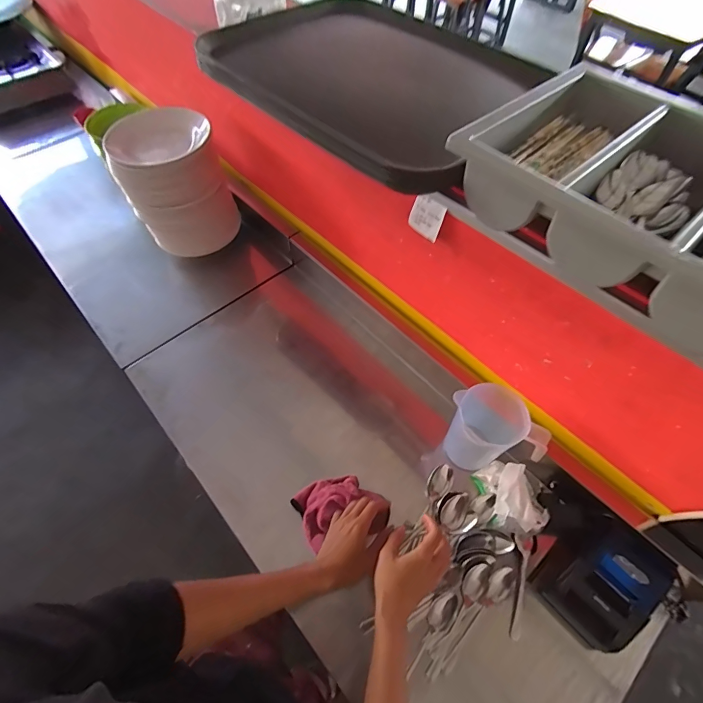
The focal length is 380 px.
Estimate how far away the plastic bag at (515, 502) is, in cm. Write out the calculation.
Opposite edges: (493, 461), (534, 534)
Physical size ~ 14.9 cm
Apparent size = sqrt((534 - 493)**2 + (534 - 461)**2) = 84 px
Distance = focal length * physical size / apparent size = 380 * 14.9 / 84 = 67.4 cm
